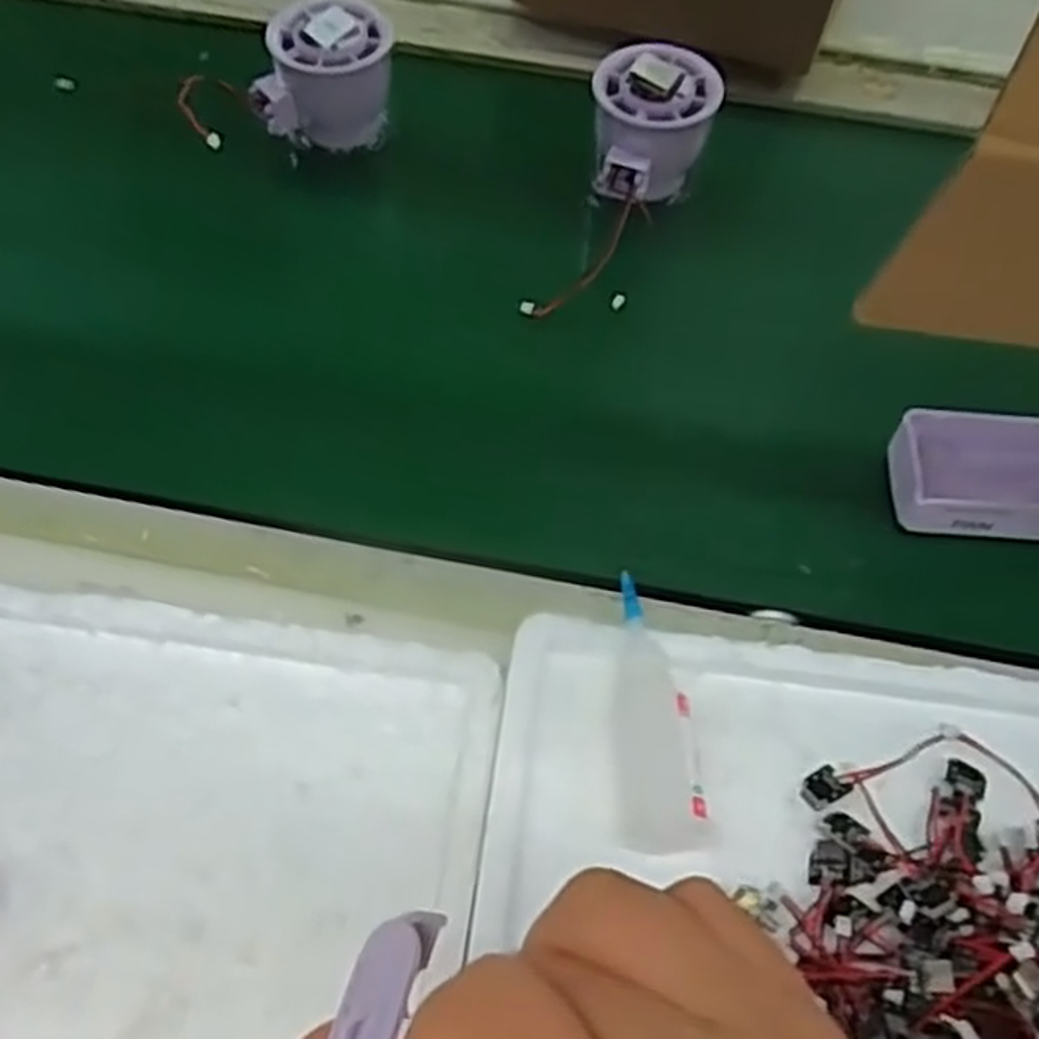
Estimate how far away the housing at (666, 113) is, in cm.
48.1
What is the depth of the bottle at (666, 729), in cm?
33.1
